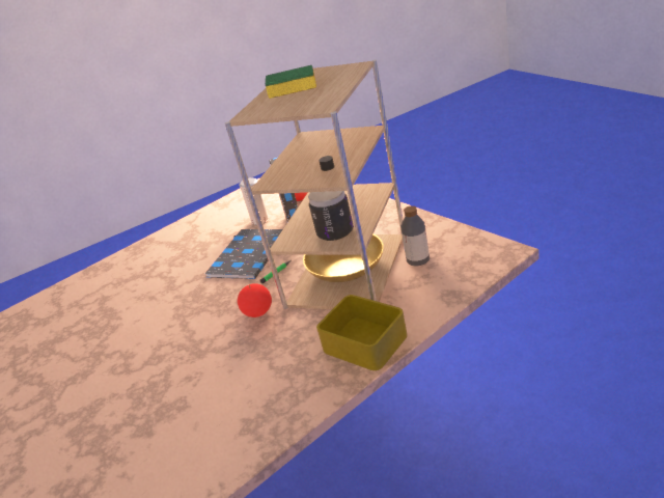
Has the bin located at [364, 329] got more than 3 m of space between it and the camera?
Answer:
nope
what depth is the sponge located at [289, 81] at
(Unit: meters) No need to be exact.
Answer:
Relative to the camera, the sponge located at [289, 81] sits at a depth of 1.2 m.
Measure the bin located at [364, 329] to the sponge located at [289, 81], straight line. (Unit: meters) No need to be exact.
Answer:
The actual distance between the bin located at [364, 329] and the sponge located at [289, 81] is close to 0.5 m.
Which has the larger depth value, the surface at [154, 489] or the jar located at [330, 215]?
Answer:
Of the pair the surface at [154, 489] and the jar located at [330, 215], the one farther out is the jar located at [330, 215].
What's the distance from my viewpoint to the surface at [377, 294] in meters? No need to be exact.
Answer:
The surface at [377, 294] lies at roughly 1.3 m from the camera.
